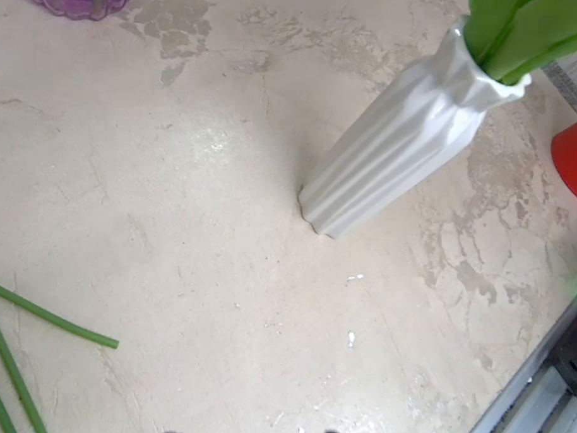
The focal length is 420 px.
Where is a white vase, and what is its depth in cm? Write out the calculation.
Position in the image: (420, 122)
Edges: (374, 100), (436, 168)
Size in the image = √((436 - 374)² + (168 - 100)²) = 92 px
Physical size ≈ 5.6 cm
Depth = focal length × physical size / size in the image = 420 × 5.6 / 92 = 25.6 cm
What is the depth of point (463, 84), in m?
0.222
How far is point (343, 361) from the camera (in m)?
0.328
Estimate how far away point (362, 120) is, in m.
0.277
